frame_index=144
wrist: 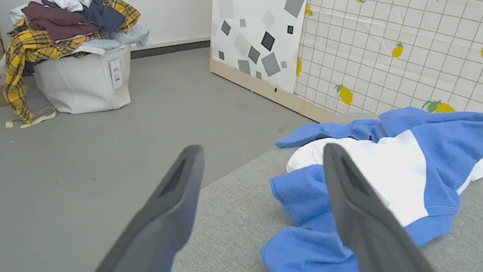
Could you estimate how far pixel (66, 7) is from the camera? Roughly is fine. 1.06 m
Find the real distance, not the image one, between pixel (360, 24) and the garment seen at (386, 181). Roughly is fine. 0.89 m
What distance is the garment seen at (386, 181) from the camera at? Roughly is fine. 0.30 m
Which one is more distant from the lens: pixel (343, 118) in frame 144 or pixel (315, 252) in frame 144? pixel (343, 118) in frame 144
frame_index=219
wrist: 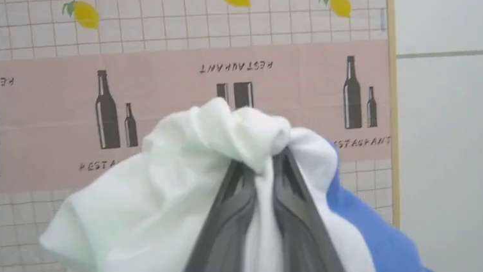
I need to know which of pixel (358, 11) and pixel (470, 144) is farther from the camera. pixel (470, 144)
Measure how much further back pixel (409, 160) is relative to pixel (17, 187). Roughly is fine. 0.23 m
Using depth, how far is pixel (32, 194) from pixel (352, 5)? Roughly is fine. 0.91 m
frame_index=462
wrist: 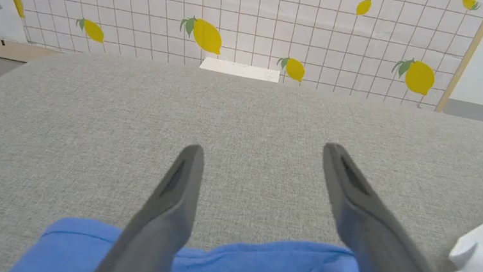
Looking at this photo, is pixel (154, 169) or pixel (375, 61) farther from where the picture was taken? pixel (375, 61)
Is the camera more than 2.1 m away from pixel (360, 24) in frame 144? no
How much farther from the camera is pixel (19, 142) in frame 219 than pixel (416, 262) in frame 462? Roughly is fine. 0.67 m
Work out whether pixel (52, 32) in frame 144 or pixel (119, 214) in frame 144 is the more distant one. pixel (52, 32) in frame 144
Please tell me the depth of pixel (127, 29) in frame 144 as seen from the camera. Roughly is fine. 1.23 m
